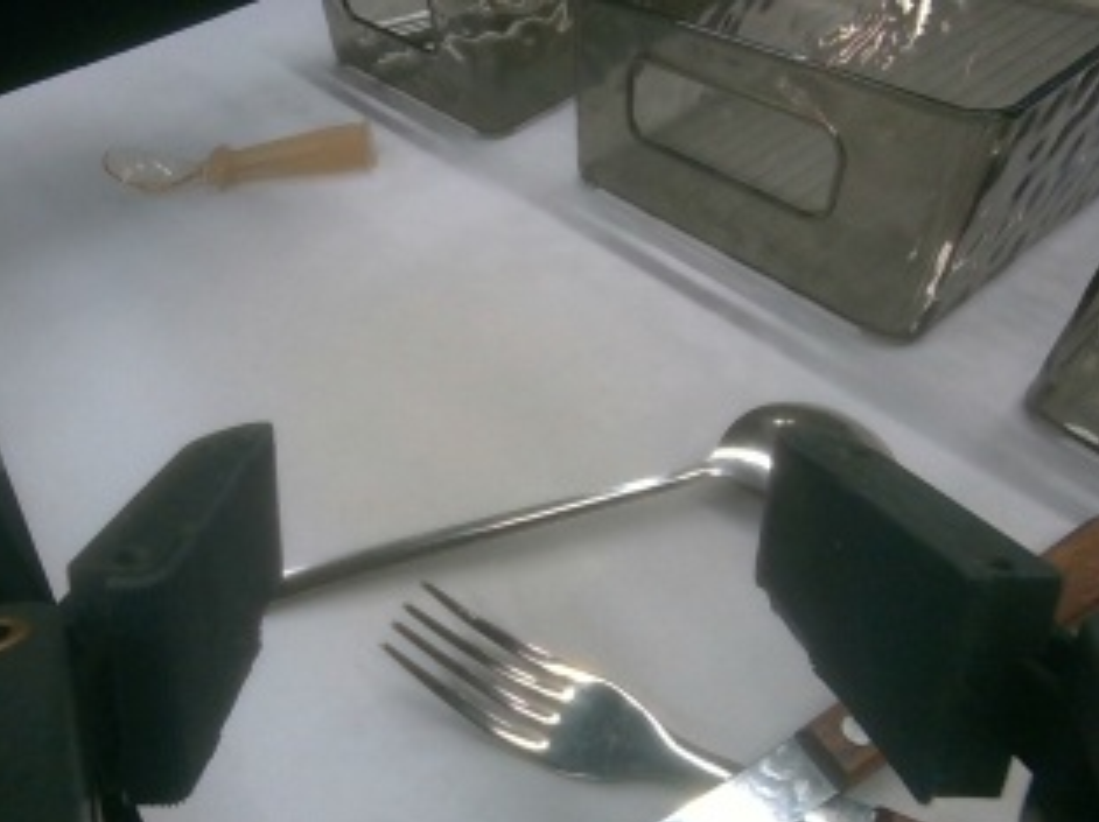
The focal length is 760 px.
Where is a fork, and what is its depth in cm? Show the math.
Position in the image: (540, 704)
Edges: (393, 624), (686, 782)
Apparent size = sqrt((686 - 393)^2 + (782 - 624)^2) = 333 px
Real size ≈ 7.7 cm
Depth = focal length * real size / apparent size = 760 * 7.7 / 333 = 17.6 cm
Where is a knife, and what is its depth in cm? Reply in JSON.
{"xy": [782, 792], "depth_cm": 15.1}
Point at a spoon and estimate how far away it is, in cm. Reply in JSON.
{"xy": [736, 463], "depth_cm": 20.6}
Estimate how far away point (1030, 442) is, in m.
0.21
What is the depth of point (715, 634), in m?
0.18
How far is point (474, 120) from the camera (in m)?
0.35
